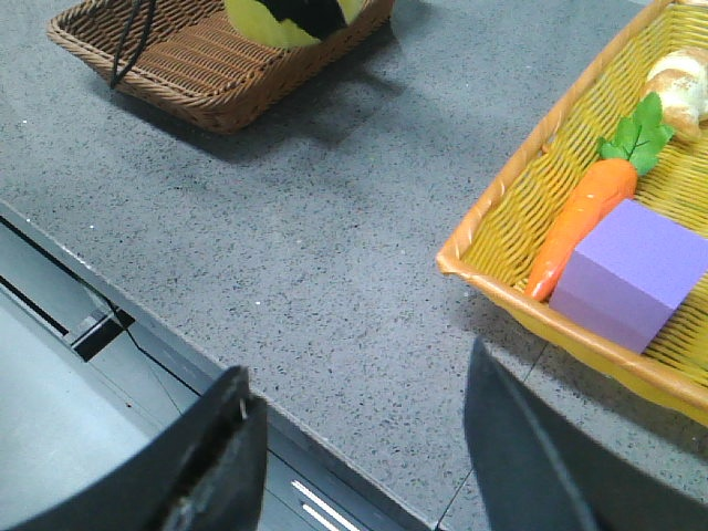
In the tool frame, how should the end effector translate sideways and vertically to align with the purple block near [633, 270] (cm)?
right by 15.2 centimeters, then down by 4.5 centimeters

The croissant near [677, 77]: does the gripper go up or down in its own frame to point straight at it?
up

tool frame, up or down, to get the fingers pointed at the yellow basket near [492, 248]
down

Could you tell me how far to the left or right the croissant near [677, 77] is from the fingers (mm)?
right by 255 millimeters

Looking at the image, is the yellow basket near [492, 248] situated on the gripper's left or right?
right

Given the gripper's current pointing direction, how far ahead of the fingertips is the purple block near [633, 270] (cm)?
18.4 centimeters

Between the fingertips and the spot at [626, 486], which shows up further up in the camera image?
the fingertips

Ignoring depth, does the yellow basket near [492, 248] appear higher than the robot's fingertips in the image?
yep

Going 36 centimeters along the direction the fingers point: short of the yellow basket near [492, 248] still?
nope

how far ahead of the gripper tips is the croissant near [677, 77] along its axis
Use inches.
14.3 inches

